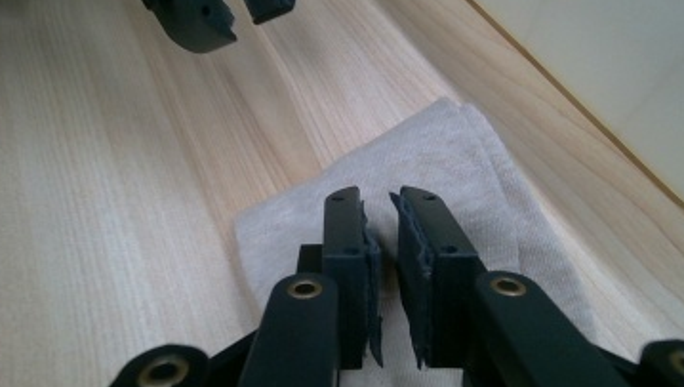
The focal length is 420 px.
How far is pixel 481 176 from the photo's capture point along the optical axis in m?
0.099

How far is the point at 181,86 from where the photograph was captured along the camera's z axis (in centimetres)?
18.8

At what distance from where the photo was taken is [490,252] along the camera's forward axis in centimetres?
9.9

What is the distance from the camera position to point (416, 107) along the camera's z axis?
0.592ft

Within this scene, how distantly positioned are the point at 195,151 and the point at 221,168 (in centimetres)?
1.5

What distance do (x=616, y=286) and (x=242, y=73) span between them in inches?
6.80

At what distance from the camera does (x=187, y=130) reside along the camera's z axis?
0.175 meters

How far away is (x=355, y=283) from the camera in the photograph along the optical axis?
0.226ft

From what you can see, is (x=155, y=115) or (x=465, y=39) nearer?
(x=155, y=115)

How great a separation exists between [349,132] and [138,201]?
0.088 metres

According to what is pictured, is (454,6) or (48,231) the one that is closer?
(48,231)

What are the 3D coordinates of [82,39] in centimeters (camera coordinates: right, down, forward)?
(-12.8, -7.7, 20.4)

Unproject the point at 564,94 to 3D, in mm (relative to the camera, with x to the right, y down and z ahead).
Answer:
(99, -44, 182)

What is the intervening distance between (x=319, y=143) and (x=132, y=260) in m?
0.082

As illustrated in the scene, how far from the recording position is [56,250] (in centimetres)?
14.9

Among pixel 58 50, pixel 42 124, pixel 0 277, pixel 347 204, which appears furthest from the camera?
pixel 58 50

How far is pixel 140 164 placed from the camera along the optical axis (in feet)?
0.548

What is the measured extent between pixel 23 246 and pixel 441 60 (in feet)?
0.615

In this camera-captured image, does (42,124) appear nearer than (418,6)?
Yes

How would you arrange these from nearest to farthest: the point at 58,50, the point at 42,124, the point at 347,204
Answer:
the point at 347,204 → the point at 42,124 → the point at 58,50

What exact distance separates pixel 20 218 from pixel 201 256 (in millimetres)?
73

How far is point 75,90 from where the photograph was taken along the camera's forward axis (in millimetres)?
187

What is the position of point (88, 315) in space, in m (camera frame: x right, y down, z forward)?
(-0.084, 0.041, 0.138)
